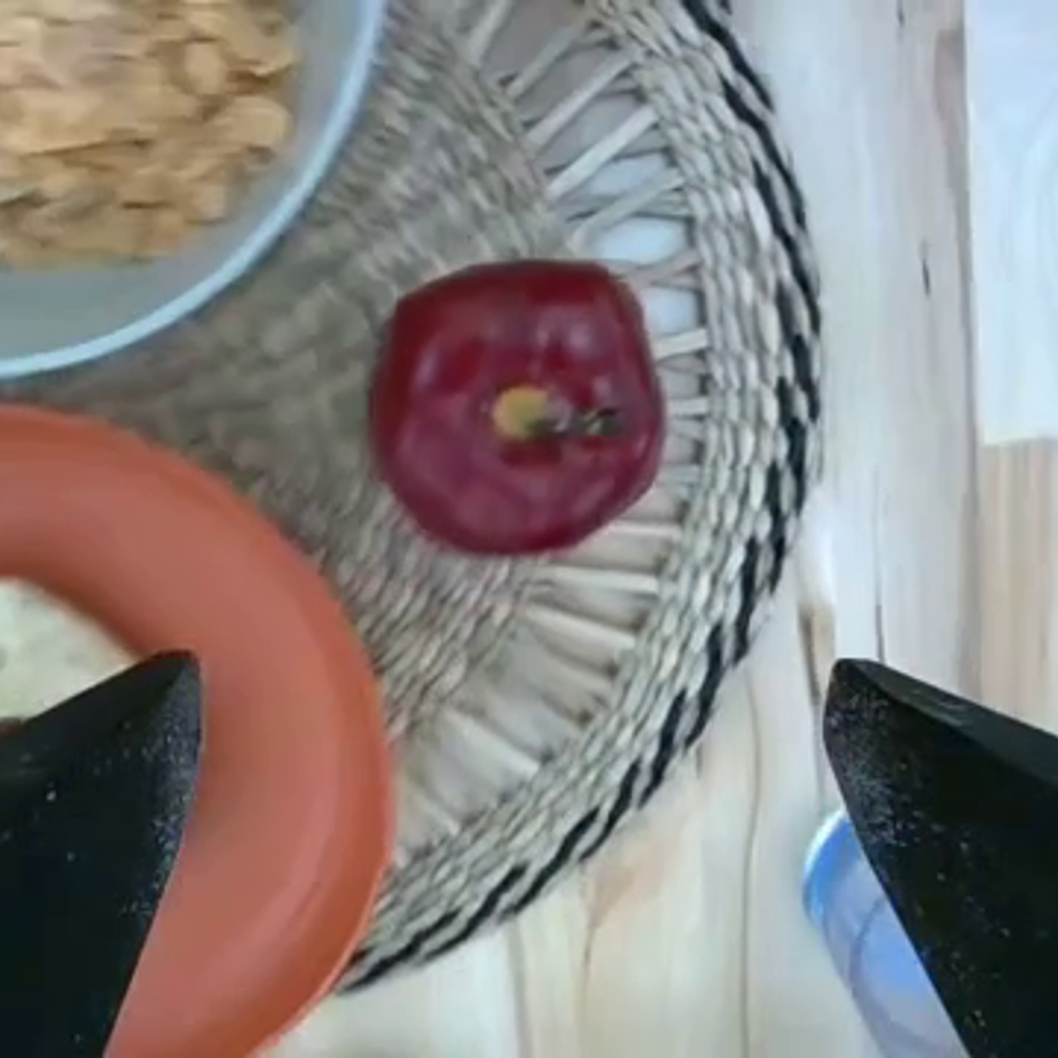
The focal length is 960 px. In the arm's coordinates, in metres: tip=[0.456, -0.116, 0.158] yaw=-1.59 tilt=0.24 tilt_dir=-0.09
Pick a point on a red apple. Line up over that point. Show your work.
Red apple: pixel (515, 409)
Going straight down, the gripper lands at: (472, 569)
Error right in the image: about 0.006 m
Error up in the image: about 0.033 m
Image right, in the arm's axes = (cos(yaw), sin(yaw)) = (cos(-1.59), sin(-1.59)) = (-0.019, -1.000)
Image up, in the arm's axes = (-sin(yaw), cos(yaw)) = (1.000, -0.019)
Move = error right * image right + error up * image up = 0.006 * (-0.019, -1.000) + 0.033 * (1.000, -0.019) = (0.033, -0.007) m
Target = tip + move = (0.456, -0.116) + (0.033, -0.007) = (0.489, -0.123) m
Length of the move = sqrt(0.033^2 + (-0.007)^2) = 0.034 m
Lined up before the move (within 0.02 m)? 0.034 >= 0.02, so no
